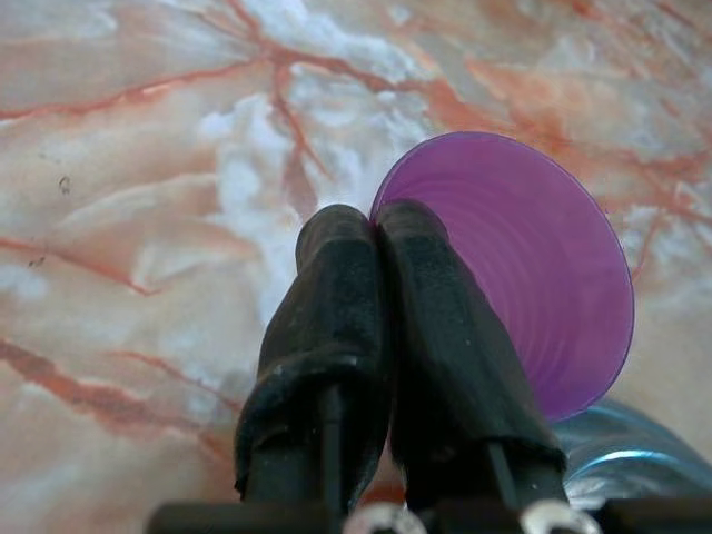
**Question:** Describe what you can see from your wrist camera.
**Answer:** My two dark gripper fingers reach into the view, close together, beside a purple cup with ribbed rings. A clear, shiny object is partly visible at the lower right. Everything is over a pale surface with reddish, marble-like veins.

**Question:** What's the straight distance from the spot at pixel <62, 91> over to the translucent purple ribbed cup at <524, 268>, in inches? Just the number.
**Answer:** 8.1

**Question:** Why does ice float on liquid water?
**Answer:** Ice floats because it is less dense than liquid water.

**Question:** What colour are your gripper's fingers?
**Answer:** My gripper's fingers are black.

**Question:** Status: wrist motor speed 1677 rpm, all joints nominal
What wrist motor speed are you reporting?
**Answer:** 1677 rpm

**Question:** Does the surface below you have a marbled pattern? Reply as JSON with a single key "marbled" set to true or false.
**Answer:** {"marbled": true}

